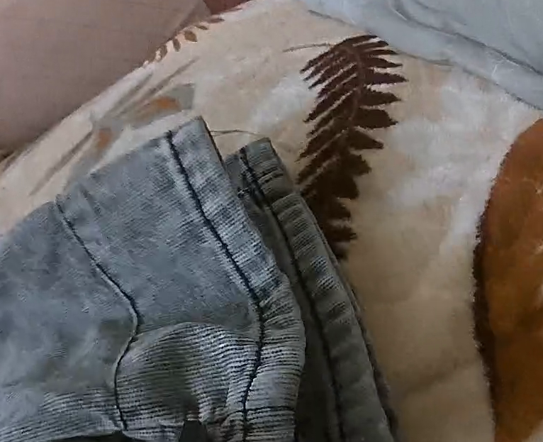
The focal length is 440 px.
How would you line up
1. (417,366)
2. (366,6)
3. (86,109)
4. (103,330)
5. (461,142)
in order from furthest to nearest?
(86,109) > (366,6) > (461,142) > (103,330) > (417,366)

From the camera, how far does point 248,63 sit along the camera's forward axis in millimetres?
328

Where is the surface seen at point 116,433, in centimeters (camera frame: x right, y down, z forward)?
(-4.7, 6.2, 11.4)

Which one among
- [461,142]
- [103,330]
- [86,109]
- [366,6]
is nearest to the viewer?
[103,330]

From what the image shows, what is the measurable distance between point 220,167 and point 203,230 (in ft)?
0.076

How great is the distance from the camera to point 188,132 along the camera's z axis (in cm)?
15.7

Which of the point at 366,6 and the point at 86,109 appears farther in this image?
the point at 86,109

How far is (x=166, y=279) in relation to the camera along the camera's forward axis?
0.157m

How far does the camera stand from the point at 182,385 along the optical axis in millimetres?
117

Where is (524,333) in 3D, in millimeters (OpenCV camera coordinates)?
(85, 32, 124)

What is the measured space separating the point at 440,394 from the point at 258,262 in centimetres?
7.5

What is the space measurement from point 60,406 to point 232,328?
0.061 m

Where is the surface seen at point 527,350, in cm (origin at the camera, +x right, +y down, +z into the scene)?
(8.4, 3.7, 12.0)

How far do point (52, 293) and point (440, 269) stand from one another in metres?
0.158

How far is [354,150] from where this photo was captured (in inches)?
8.56

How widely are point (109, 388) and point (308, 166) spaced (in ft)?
0.477

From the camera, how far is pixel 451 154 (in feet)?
0.632

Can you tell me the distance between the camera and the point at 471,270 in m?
0.148

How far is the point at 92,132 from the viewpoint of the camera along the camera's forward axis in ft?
1.205

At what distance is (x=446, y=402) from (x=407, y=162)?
11.6 centimetres

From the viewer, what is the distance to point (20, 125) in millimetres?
455

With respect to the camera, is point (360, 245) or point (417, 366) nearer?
point (417, 366)
